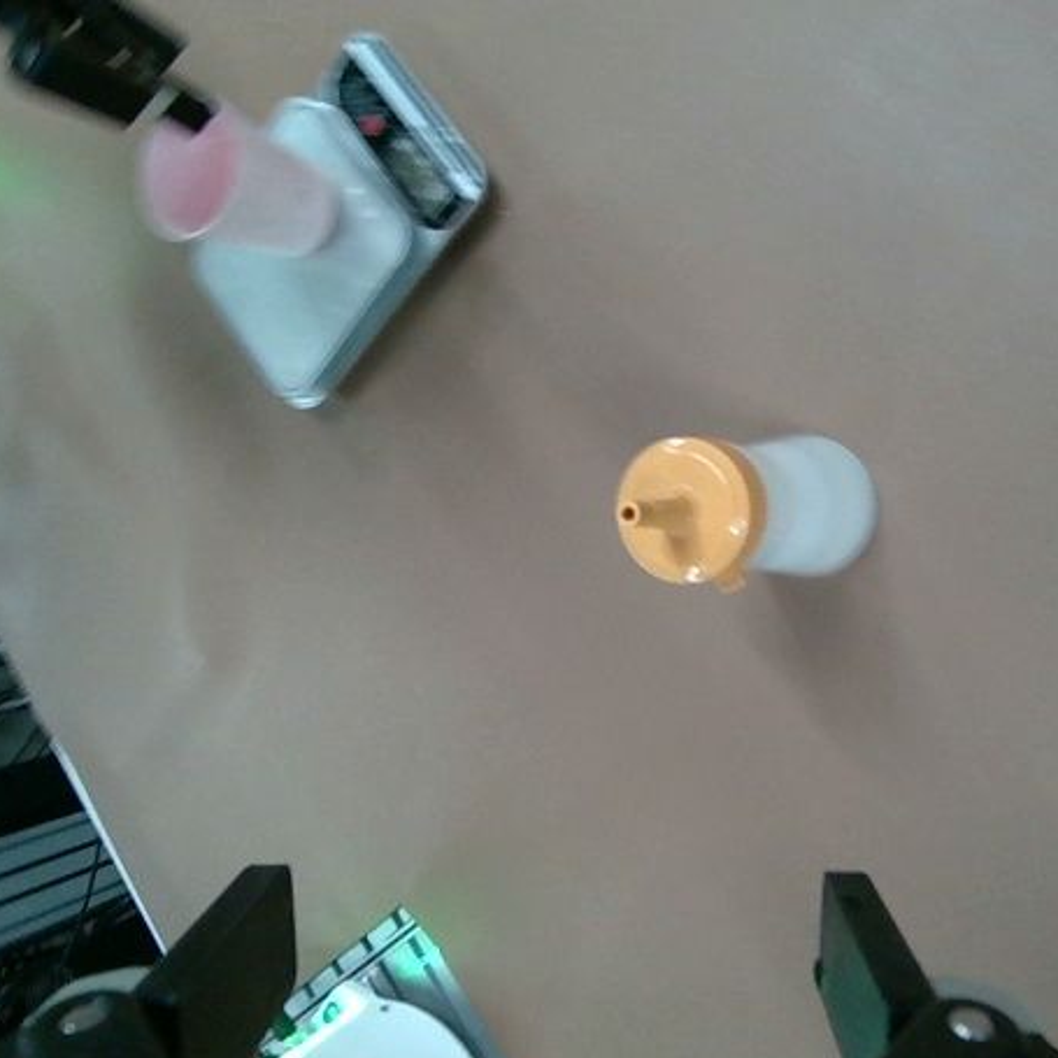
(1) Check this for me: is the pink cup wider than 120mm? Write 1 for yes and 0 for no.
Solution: 0
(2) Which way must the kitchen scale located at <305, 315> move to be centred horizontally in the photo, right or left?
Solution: right
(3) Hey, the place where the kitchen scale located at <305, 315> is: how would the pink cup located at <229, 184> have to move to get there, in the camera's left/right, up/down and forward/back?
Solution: right by 12mm, down by 48mm and forward by 86mm
